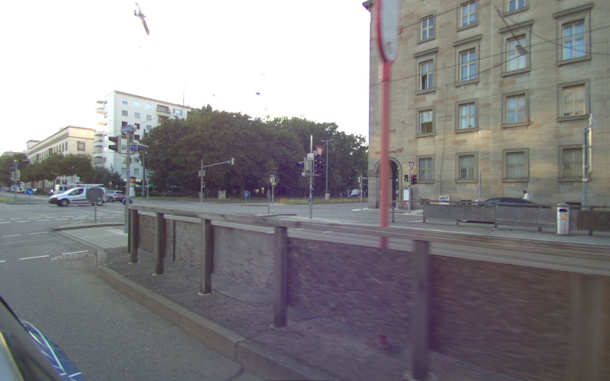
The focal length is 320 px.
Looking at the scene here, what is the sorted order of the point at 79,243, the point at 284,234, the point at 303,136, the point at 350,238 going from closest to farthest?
the point at 79,243 < the point at 350,238 < the point at 284,234 < the point at 303,136

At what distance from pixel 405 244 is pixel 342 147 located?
226 feet

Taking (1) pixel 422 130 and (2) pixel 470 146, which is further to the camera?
(1) pixel 422 130

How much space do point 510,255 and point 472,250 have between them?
0.86 metres

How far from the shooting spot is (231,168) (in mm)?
53360

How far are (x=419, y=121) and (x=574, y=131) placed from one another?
35.7 feet

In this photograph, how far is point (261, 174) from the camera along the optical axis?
5797 centimetres

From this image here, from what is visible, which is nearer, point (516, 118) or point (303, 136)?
point (516, 118)

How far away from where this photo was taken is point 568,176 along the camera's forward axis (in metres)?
21.8

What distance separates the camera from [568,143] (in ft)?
71.0

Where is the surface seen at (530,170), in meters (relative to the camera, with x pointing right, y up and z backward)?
(16.72, 1.30, -23.02)

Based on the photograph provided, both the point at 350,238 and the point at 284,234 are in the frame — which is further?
the point at 284,234

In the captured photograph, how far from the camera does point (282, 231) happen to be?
470 inches

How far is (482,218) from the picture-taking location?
1294 cm

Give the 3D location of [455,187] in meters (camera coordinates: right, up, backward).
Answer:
(12.99, 0.17, -26.46)

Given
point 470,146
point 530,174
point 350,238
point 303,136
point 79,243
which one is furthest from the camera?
point 303,136

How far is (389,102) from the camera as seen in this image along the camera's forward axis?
2621 millimetres

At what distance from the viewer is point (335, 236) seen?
11018mm

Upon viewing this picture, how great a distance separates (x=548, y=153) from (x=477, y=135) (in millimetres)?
4813

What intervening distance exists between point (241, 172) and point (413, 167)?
113 feet

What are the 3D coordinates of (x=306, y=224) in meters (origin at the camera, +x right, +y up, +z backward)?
(0.31, -1.61, -15.07)

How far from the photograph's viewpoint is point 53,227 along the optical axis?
11.4 meters

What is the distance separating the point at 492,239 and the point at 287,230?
23.4 feet
